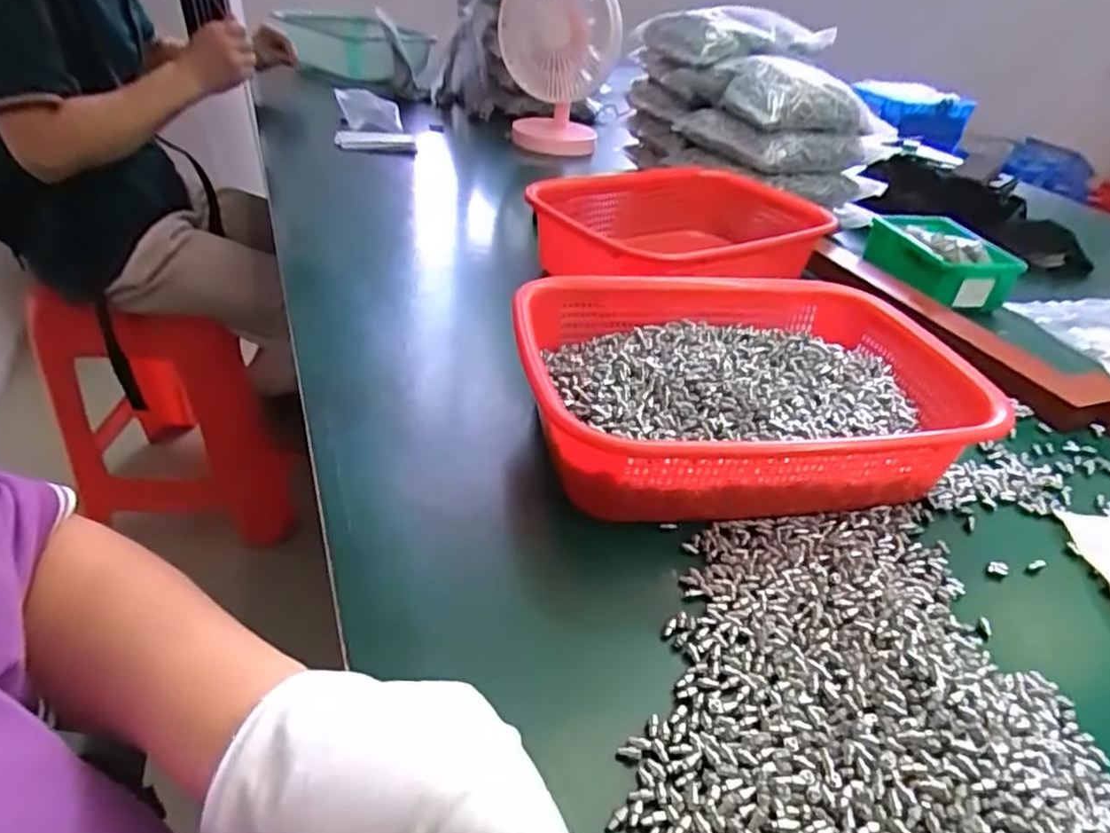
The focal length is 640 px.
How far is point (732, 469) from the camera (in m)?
0.39
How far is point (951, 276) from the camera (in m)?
0.68
